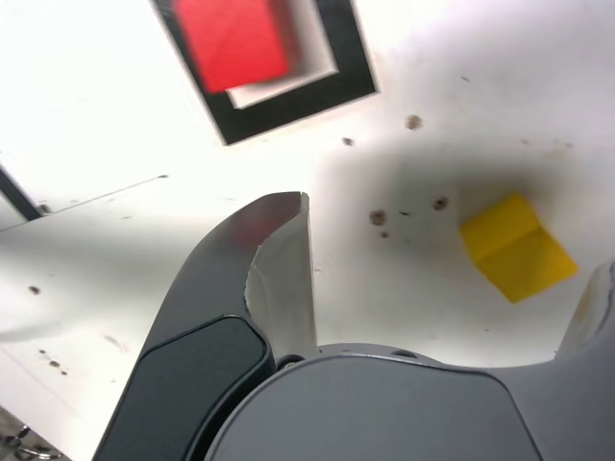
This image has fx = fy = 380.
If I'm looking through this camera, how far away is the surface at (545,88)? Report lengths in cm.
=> 19.0
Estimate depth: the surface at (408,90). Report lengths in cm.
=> 20.0
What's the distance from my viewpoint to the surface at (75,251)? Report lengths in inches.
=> 12.1
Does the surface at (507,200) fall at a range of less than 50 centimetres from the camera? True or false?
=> true
